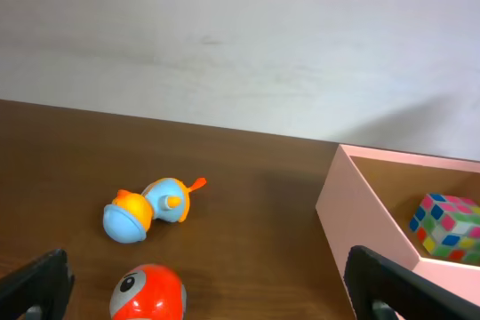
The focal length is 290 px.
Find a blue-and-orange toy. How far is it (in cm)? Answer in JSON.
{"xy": [162, 204], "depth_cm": 32.9}
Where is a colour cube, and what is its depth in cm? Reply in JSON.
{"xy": [452, 226], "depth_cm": 32.2}
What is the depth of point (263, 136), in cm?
61.4
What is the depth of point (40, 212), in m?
0.347
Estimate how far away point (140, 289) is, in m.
0.213
